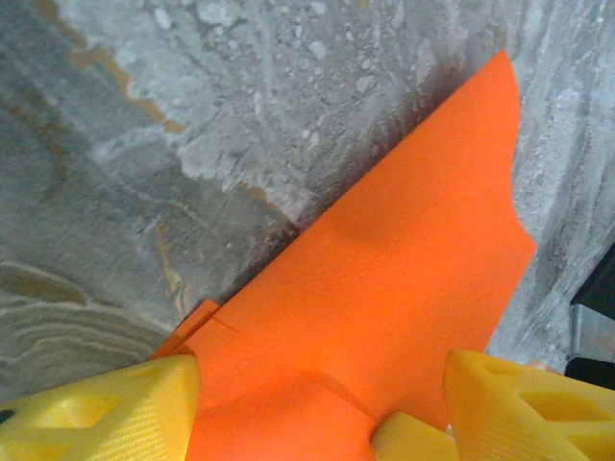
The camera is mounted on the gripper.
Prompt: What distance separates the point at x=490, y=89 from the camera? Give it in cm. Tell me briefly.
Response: The camera sees the point at x=490, y=89 at a depth of 10.9 cm.

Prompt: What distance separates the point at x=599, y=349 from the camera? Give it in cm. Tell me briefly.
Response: The camera sees the point at x=599, y=349 at a depth of 36.8 cm.

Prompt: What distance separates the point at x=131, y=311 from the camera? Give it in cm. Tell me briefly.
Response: The camera sees the point at x=131, y=311 at a depth of 7.7 cm.

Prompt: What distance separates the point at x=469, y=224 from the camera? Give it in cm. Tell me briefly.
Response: The camera sees the point at x=469, y=224 at a depth of 12.9 cm.

